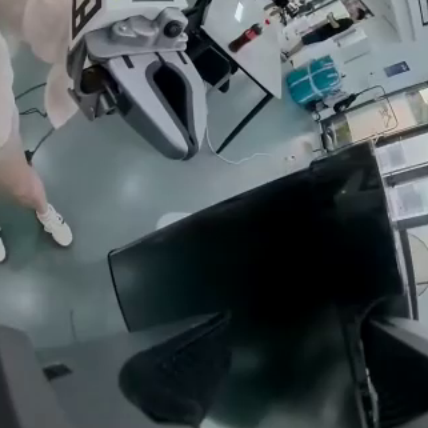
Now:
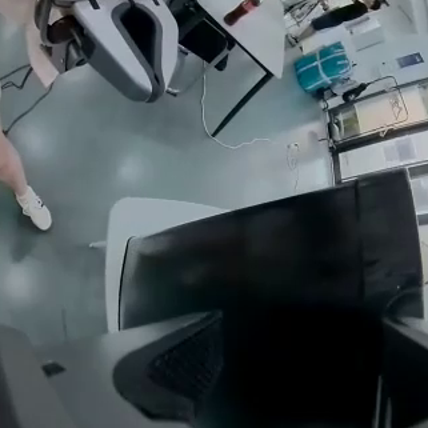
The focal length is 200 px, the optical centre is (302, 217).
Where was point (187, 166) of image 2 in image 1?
[195, 182]
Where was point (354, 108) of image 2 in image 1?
[345, 118]
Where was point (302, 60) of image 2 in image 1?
[293, 75]
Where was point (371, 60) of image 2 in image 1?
[359, 71]
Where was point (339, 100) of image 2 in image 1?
[330, 111]
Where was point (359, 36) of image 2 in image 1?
[346, 48]
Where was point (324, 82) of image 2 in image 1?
[316, 94]
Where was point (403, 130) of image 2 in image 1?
[393, 136]
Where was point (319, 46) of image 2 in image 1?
[309, 59]
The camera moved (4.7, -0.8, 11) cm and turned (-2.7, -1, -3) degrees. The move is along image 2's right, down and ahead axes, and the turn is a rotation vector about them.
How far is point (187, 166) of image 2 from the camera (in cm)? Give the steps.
Match in image 1: (195, 182)
Lens distortion: too large to triangulate
Estimated depth ~ 121.1 cm
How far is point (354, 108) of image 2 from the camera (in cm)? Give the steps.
Match in image 1: (345, 118)
Lens distortion: too large to triangulate
Estimated depth ~ 360.0 cm
